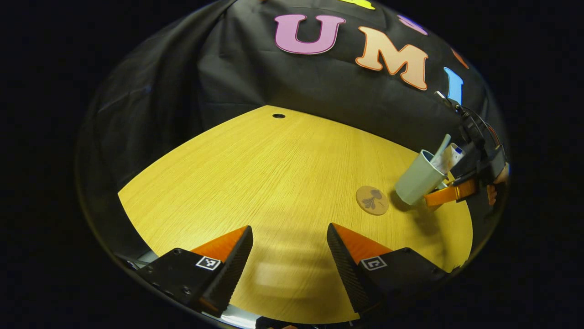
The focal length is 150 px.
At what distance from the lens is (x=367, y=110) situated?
53.4cm

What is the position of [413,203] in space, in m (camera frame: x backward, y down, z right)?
(-0.221, 0.085, 0.258)

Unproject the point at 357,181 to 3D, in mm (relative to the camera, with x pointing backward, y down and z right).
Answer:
(-313, 35, 152)

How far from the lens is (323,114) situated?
61.5cm

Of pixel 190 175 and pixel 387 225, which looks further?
pixel 190 175

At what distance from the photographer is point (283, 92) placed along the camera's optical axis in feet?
1.919

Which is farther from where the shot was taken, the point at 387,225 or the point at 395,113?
the point at 395,113

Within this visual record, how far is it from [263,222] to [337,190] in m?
0.161

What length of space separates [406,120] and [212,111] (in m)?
0.944

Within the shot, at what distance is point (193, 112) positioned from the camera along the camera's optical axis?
0.580m

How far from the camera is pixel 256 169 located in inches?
11.64

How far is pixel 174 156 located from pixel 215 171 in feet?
0.475

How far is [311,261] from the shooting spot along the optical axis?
16.2 centimetres

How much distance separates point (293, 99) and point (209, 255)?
2.227 ft

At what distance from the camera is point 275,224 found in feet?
0.673

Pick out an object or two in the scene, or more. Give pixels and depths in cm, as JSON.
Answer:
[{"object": "round brown coaster", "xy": [372, 200], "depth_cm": 26.5}, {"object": "pale green cup", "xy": [416, 180], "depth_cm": 20.4}, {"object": "yellow wooden table", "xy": [255, 173], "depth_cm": 28.5}]

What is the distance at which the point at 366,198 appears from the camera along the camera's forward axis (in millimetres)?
270

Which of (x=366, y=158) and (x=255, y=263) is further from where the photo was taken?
(x=366, y=158)
